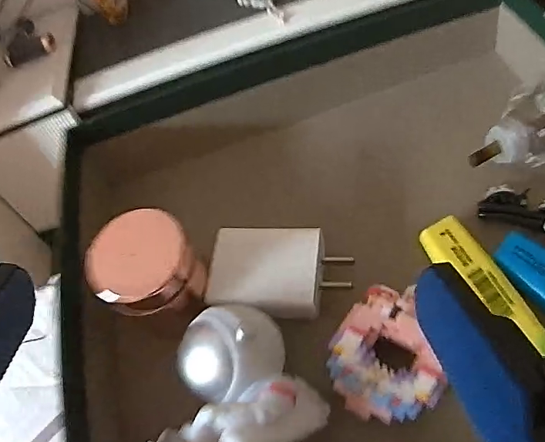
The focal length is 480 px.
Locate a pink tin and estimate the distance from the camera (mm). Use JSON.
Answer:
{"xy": [139, 269], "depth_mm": 187}

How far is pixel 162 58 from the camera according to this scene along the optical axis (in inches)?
33.73

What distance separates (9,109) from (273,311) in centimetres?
86.2

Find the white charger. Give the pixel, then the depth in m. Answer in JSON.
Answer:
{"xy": [271, 271], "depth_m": 0.205}

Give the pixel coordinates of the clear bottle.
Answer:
[536, 118]

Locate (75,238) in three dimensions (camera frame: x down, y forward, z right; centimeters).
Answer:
(1.1, 21.4, -9.4)

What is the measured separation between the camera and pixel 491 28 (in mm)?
256

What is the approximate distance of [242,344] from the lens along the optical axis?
17.0cm

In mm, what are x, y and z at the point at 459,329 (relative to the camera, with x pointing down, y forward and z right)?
(25, 95, 40)

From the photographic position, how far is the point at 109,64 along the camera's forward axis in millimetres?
889

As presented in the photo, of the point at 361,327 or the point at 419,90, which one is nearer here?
the point at 361,327

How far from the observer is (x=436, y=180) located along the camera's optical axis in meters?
0.240

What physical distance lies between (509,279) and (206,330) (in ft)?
0.435

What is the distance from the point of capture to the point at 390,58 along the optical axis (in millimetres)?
256

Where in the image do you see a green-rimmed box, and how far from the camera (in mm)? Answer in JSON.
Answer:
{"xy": [71, 242], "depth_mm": 210}

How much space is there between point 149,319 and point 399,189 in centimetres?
13.9

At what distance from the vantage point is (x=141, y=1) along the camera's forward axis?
3.257 ft

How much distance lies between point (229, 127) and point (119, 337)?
0.131 m

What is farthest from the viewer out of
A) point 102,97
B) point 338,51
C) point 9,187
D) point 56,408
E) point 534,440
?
point 9,187

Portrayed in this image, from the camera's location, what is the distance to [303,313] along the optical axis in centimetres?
20.1

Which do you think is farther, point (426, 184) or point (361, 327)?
point (426, 184)
